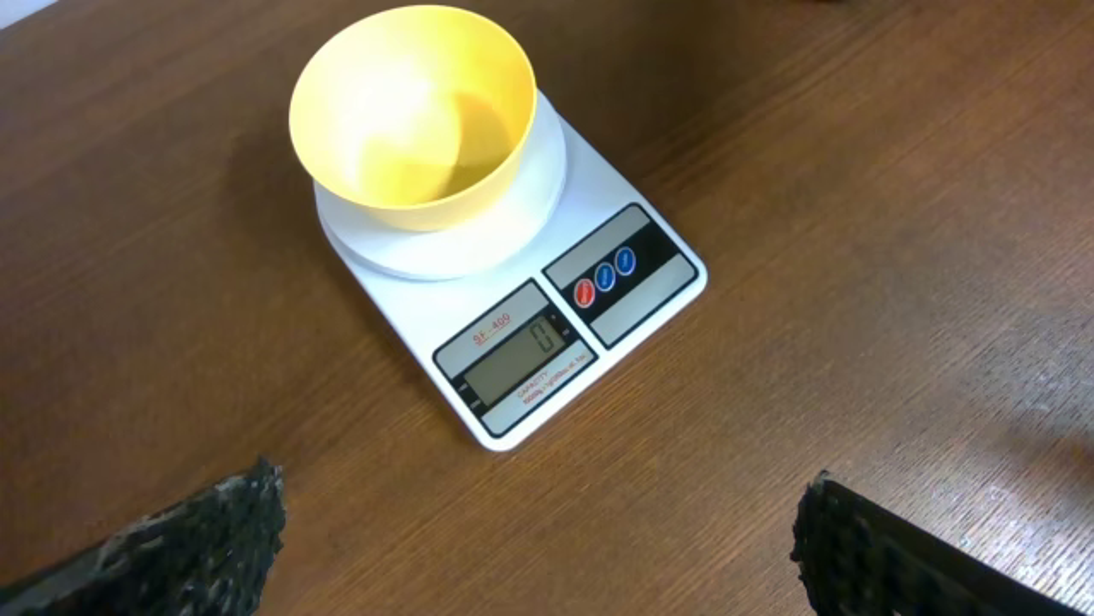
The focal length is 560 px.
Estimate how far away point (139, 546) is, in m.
0.07
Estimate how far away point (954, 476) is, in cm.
27.7
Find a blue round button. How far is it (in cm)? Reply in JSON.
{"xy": [624, 255], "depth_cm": 30.4}
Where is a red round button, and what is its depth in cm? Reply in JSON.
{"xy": [583, 291], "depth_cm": 29.8}
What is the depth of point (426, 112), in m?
0.31
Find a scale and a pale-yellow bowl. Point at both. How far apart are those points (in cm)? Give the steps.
Scale: at (522, 296), depth ~ 29.6 cm
Pale-yellow bowl: at (412, 110), depth ~ 31.4 cm
Offset in the image plane ~ 12.3 cm
Depth offset = 31.4 - 29.6 = 1.8 cm
Total distance = sqrt(offset in the image plane**2 + depth offset**2) = sqrt(12.3**2 + 1.8**2) = 12.4 cm
